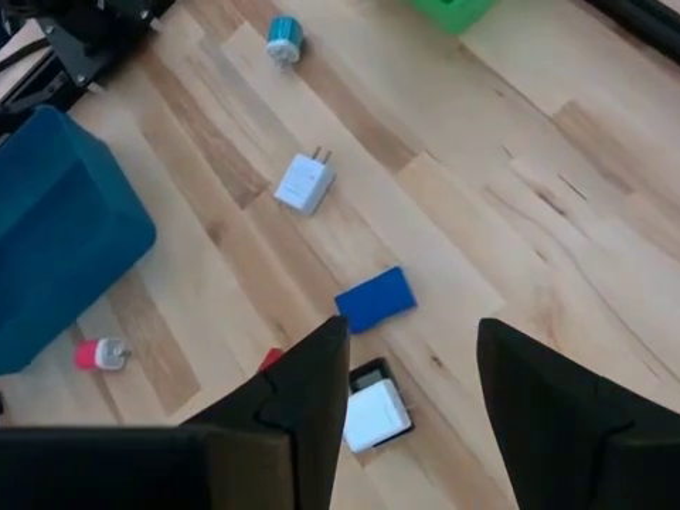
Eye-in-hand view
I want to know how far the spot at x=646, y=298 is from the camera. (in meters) 0.322
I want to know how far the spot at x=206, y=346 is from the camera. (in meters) 0.451
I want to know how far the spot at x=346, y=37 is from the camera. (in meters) 0.471
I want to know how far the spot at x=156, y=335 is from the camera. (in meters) 0.475
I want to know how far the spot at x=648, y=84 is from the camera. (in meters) 0.354
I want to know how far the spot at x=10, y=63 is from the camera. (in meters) 0.658
